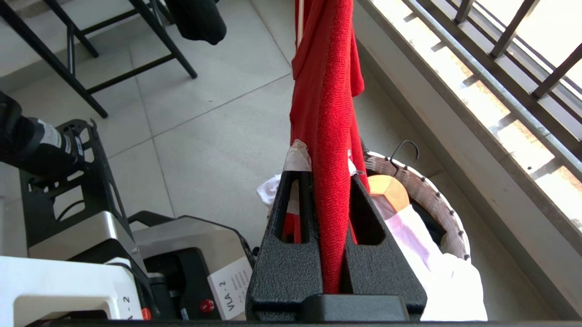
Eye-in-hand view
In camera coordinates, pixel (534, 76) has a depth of 24.5 inches.
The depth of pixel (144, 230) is 28.1 inches.
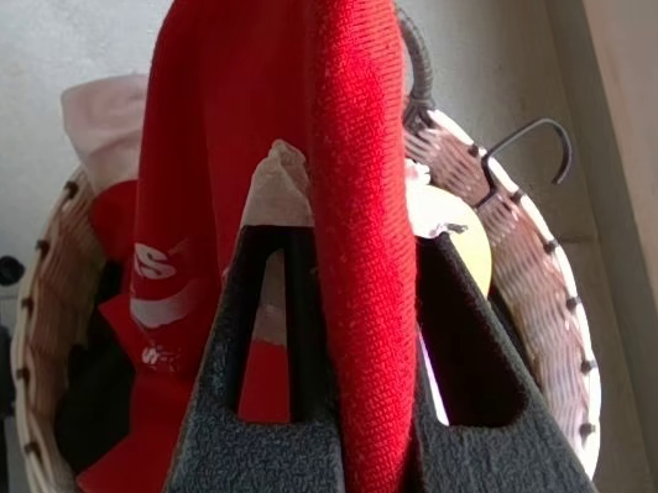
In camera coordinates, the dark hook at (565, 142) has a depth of 35.8 inches.
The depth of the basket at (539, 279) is 21.0 inches.
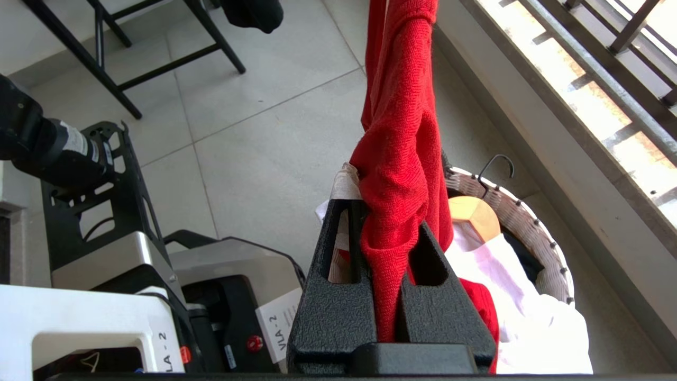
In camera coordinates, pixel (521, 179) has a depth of 34.4 inches.
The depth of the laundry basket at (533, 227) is 20.3 inches.
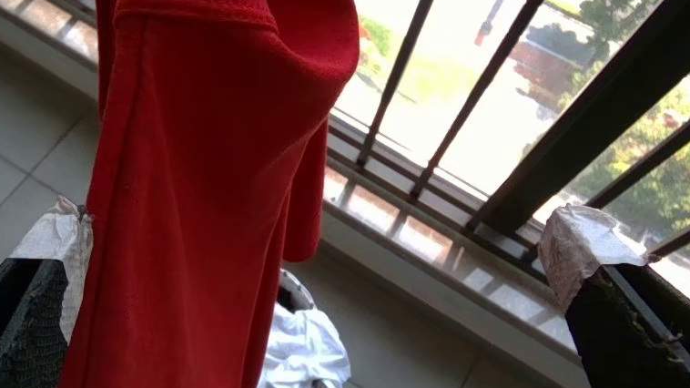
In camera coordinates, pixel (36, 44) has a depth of 56.1 inches.
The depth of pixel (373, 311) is 56.9 inches.
